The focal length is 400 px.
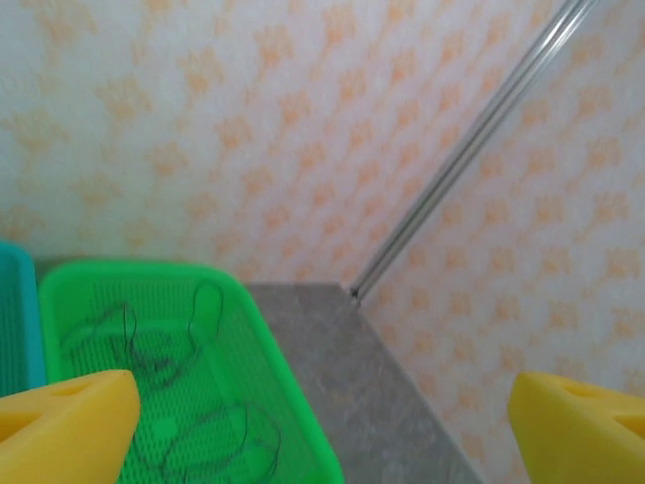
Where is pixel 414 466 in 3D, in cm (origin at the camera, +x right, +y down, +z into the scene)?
(15.4, 35.5, 62.5)

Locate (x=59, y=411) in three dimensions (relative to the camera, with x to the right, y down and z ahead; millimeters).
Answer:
(-46, 30, 71)

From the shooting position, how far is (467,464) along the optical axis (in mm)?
688

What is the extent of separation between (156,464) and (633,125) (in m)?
0.827

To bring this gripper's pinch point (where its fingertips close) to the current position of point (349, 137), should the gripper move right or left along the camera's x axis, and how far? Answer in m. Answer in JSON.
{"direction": "right", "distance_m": 0.051}

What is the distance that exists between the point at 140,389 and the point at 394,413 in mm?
428

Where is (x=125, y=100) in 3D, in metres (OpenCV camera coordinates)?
(-0.215, -0.160, 0.440)

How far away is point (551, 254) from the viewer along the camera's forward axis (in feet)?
2.291

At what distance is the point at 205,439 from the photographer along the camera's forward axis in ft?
1.567

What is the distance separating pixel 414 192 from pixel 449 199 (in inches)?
3.03

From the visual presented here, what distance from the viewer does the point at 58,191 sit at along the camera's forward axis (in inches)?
18.48

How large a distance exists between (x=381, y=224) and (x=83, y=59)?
2.055 ft

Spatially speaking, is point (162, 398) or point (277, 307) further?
point (277, 307)

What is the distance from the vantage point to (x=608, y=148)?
649 mm

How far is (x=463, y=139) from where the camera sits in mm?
805

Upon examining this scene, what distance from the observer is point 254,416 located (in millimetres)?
510

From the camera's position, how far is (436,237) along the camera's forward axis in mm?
866

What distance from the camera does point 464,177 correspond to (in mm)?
829

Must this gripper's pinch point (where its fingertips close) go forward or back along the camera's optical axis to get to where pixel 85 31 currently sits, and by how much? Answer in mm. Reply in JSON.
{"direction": "forward", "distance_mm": 287}

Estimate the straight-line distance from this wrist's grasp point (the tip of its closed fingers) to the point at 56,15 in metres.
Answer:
0.436

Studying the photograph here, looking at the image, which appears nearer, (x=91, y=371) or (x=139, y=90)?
(x=139, y=90)

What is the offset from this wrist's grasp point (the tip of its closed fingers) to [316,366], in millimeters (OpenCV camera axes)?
(-2, 180, 594)

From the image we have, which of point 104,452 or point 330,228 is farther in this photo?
point 330,228

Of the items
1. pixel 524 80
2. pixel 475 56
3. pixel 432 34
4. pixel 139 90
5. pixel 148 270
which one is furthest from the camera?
pixel 524 80

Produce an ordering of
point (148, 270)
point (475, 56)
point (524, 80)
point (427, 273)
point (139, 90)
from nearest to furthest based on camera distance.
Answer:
point (139, 90), point (148, 270), point (475, 56), point (524, 80), point (427, 273)

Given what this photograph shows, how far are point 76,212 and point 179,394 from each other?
0.876 feet
